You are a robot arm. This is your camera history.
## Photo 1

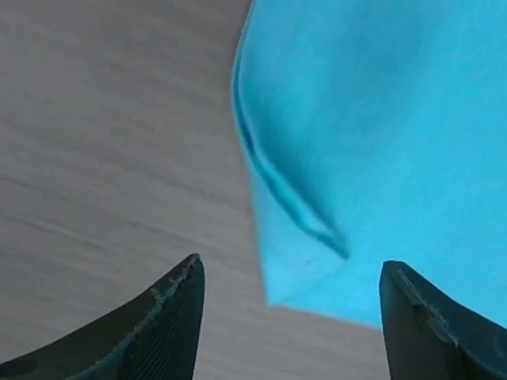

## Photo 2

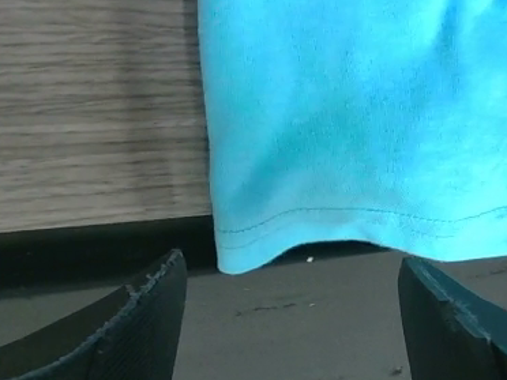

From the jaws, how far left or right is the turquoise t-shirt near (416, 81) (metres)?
The side offset from the fingertips to the turquoise t-shirt near (416, 81) works out to 0.035 m to the right.
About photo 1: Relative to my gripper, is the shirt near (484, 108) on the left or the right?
Relative to the gripper, the shirt near (484, 108) is on the right.
